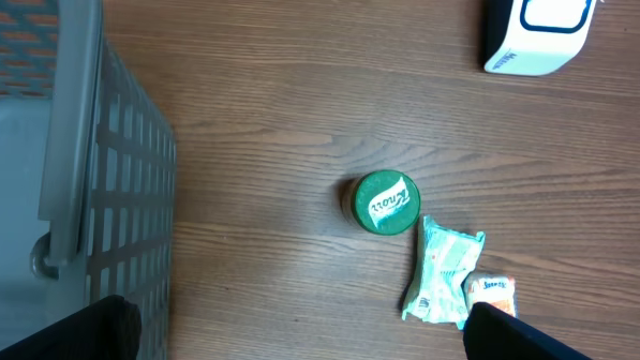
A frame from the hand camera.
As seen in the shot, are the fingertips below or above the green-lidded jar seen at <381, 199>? below
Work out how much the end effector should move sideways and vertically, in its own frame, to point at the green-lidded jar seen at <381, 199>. 80 mm to the right, 81 mm down
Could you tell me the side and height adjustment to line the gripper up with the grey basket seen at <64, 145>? 99 mm to the left, 26 mm up
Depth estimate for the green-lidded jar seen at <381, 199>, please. 335 mm
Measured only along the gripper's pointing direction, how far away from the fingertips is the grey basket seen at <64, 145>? 71 mm
